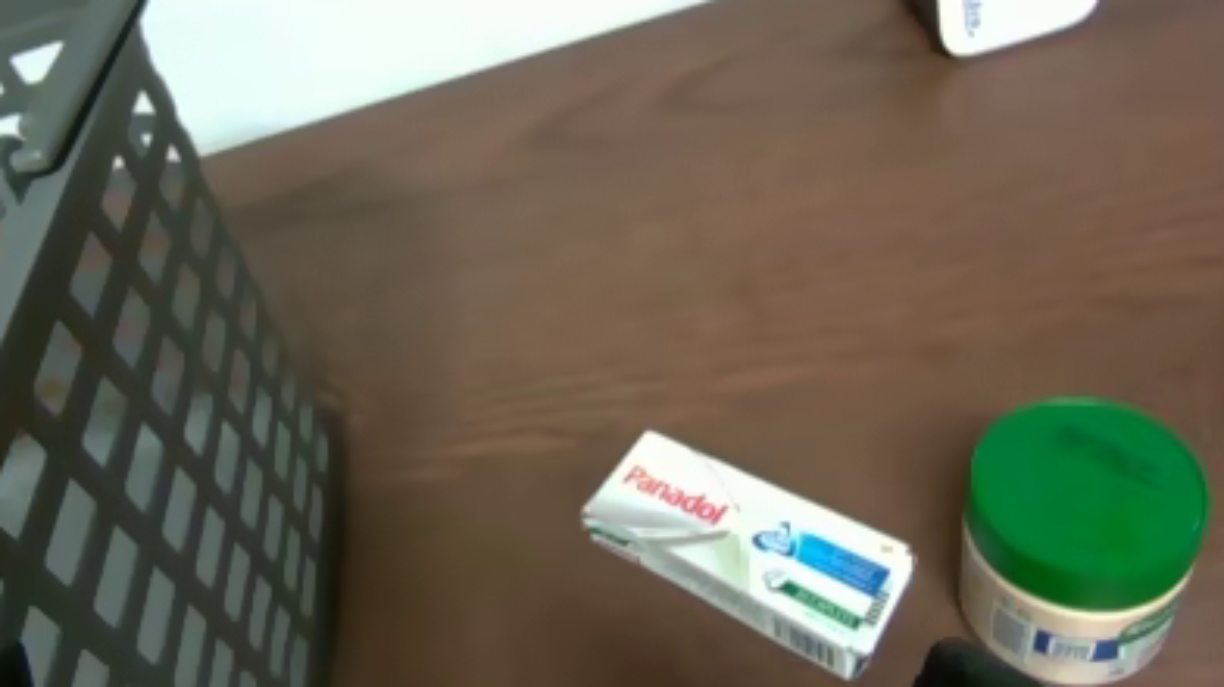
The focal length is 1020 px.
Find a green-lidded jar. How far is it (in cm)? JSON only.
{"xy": [1085, 507], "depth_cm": 30.6}
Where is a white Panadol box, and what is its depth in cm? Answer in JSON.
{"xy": [760, 551], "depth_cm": 38.8}
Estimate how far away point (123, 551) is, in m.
0.284
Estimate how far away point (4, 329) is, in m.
0.218
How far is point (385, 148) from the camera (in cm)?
69.9
